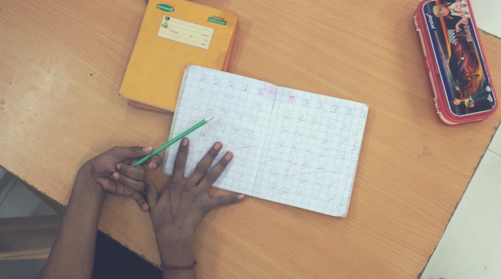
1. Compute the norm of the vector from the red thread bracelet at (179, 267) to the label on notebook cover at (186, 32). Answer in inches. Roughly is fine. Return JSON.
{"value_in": 14}
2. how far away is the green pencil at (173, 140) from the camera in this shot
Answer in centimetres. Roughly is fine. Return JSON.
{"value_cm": 53}
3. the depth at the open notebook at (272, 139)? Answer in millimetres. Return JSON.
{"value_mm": 551}
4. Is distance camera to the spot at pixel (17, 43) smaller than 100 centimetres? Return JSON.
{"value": true}
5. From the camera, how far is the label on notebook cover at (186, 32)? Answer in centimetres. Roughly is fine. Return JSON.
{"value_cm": 56}
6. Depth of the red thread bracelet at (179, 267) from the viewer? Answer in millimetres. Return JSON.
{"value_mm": 535}
